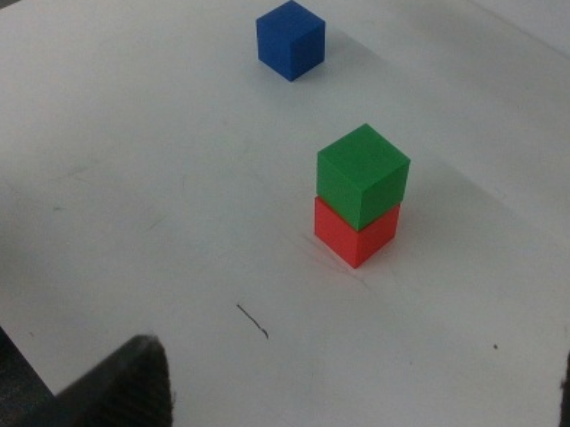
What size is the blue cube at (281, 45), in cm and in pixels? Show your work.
True span ≈ 7.8 cm
Edges: (260, 59), (321, 20)
Span in pixels = √((321 - 260)² + (59 - 20)²) = 72 px
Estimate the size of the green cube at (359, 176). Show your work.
True span ≈ 6.7 cm
Edges: (330, 206), (391, 145)
Span in pixels = √((391 - 330)² + (206 - 145)²) = 86 px
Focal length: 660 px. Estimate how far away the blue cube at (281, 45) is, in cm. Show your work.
Distance = focal length × true span / span in pixels = 660 × 7.8 / 72 = 71.5 cm
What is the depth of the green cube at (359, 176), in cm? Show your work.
Distance = focal length × true span / span in pixels = 660 × 6.7 / 86 = 51.4 cm
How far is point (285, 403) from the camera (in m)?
0.481
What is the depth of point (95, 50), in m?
0.695
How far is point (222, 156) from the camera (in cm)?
61.6
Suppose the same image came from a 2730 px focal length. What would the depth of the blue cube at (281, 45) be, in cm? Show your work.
Distance = focal length × true span / span in pixels = 2730 × 7.8 / 72 = 295.8 cm
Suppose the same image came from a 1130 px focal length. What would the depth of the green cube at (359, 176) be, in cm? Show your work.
Distance = focal length × true span / span in pixels = 1130 × 6.7 / 86 = 88.0 cm
